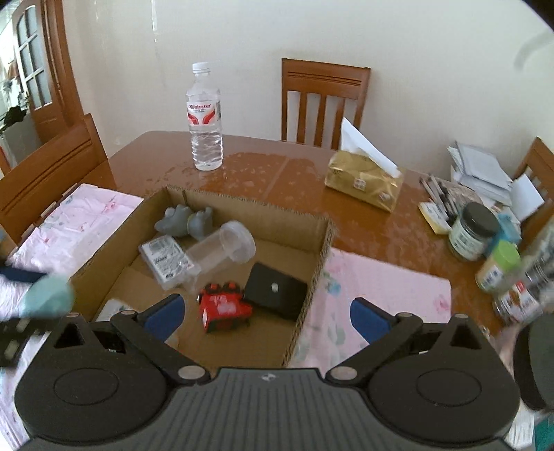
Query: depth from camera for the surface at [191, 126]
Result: 44.0 cm.
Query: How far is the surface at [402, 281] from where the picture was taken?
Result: 31.6 cm.
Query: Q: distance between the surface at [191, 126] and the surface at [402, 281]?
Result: 44.1 cm.
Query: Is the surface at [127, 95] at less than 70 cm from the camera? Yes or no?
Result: No.
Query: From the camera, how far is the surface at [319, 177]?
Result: 48.8 cm.
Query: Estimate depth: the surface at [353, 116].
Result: 100.6 cm.
